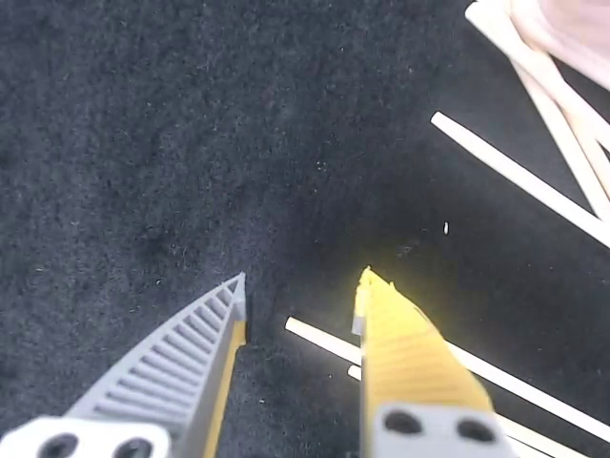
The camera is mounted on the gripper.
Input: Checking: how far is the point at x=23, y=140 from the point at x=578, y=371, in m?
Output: 0.221m
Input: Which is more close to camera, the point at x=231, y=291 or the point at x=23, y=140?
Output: the point at x=231, y=291
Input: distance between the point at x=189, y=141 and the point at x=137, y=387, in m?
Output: 0.089m
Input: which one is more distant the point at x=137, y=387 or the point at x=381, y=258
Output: the point at x=381, y=258
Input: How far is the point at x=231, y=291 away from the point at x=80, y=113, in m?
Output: 0.082m
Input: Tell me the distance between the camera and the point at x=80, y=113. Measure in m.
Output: 0.148m
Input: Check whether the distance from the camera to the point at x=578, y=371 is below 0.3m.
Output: yes
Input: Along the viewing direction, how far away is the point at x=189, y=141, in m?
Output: 0.151m
